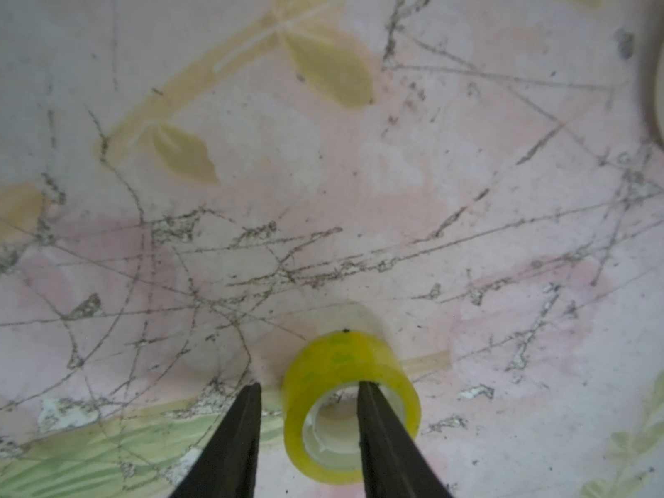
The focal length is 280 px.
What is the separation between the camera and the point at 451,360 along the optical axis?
0.395 feet

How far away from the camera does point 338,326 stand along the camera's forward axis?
0.343 ft

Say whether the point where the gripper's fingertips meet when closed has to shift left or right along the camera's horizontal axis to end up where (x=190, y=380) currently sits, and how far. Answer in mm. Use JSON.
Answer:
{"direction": "left", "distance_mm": 43}

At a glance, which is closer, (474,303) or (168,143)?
(168,143)

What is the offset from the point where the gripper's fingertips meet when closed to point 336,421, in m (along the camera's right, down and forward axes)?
(0.009, 0.014, 0.013)

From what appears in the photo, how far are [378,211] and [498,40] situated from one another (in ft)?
0.196

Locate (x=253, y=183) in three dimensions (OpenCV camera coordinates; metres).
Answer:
(-0.024, -0.019, 0.084)

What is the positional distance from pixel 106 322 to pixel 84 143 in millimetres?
52

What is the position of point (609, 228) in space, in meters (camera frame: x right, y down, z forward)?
(0.107, -0.008, 0.118)

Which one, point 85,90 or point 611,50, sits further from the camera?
point 611,50

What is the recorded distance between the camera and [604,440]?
0.156 m

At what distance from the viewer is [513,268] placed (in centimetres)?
11.4

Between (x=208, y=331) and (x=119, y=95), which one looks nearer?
(x=119, y=95)

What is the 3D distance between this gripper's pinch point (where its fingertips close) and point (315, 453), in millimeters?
17

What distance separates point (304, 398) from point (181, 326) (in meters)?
0.047

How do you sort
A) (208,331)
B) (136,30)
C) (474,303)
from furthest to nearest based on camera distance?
(474,303)
(208,331)
(136,30)

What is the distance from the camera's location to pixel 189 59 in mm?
72

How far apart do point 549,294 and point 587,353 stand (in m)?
0.039

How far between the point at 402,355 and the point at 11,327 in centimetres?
13.4

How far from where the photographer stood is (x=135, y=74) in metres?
0.070

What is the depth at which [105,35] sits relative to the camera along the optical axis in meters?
0.066

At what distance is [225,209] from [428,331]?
0.286 ft

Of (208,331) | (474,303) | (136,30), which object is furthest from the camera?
(474,303)

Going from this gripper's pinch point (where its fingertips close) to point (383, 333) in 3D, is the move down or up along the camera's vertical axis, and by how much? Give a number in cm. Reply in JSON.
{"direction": "up", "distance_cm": 1.8}

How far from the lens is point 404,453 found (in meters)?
0.069

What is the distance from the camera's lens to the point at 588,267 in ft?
0.398

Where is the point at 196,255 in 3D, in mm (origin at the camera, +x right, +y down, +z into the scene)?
(-44, 2, 87)
